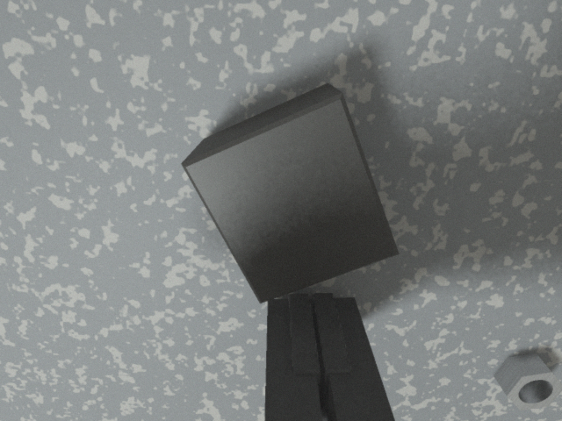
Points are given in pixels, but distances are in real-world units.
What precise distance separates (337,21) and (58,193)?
8.7cm

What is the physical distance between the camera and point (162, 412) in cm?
13.7

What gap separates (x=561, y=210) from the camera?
103mm

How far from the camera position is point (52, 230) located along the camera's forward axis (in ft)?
0.347

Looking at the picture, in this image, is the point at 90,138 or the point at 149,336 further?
the point at 149,336

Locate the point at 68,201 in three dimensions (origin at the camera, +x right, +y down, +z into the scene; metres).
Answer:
(-0.060, -0.003, 0.102)

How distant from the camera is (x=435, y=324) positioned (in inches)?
4.69

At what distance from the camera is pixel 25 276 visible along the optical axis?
0.112 metres

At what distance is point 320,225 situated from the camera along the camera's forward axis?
7.7 cm

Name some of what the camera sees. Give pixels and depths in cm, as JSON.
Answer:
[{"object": "block", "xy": [292, 194], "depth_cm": 7.4}, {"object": "nut", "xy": [525, 373], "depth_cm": 11.8}]

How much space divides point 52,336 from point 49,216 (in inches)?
1.80

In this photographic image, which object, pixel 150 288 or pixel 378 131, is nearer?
pixel 378 131

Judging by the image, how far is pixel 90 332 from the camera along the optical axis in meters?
0.121

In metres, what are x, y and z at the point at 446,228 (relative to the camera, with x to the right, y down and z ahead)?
(0.048, 0.005, 0.105)

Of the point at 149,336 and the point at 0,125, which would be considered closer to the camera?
the point at 0,125

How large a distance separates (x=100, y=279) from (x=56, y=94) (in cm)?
5.5

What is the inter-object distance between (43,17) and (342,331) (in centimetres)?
10.6

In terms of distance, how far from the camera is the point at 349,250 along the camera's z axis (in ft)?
0.261
